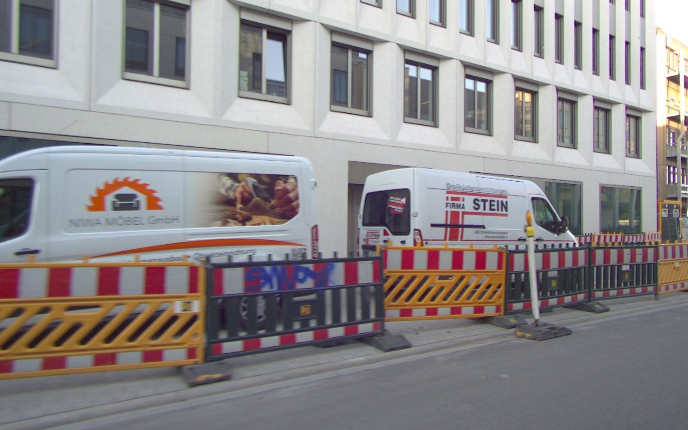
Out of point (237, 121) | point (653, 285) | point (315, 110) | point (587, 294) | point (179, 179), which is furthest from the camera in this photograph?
point (315, 110)

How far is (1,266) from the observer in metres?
3.59

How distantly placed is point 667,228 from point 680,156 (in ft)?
99.8

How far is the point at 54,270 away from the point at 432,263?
170 inches

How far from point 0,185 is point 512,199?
8463 mm

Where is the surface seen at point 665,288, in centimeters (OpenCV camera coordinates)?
(693, 152, 931)

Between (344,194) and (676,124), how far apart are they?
47145 millimetres

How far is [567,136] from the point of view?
58.8ft

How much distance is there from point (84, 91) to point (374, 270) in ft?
23.9

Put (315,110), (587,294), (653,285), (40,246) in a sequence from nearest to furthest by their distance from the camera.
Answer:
(40,246), (587,294), (653,285), (315,110)

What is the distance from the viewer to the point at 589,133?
18099mm

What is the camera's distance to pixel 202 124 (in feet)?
31.7

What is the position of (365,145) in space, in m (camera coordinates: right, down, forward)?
(0.59, -1.90, 12.00)

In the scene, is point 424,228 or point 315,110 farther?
point 315,110

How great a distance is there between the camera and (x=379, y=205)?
16.7 ft

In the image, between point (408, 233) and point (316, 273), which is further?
point (408, 233)

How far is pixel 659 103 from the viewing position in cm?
4456

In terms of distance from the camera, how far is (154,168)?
17.5 ft

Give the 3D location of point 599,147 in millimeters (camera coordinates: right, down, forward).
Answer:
(11258, -2874, 18806)

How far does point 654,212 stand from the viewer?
2402 cm

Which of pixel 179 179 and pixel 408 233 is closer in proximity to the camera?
pixel 179 179

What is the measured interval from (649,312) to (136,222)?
312 inches

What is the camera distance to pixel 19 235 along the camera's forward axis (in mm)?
4568
